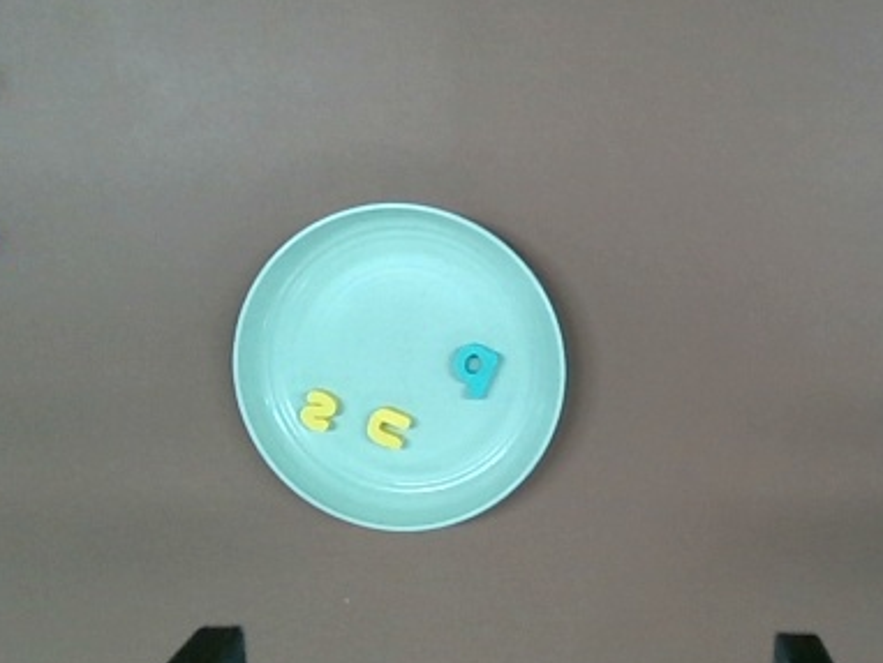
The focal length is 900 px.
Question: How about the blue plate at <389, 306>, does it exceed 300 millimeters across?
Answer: nope

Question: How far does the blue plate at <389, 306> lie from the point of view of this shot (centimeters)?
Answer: about 54.5 centimeters

